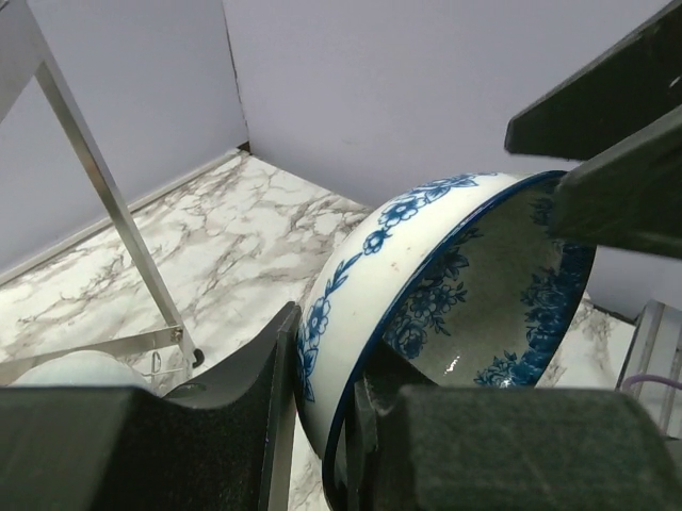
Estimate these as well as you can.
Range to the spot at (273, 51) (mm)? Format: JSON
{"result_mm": 687}
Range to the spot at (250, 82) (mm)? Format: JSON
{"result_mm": 762}
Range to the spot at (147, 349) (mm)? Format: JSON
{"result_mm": 433}
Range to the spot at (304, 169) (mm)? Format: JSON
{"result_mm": 807}
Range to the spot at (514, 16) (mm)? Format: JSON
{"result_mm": 446}
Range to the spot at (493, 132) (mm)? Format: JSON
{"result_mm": 532}
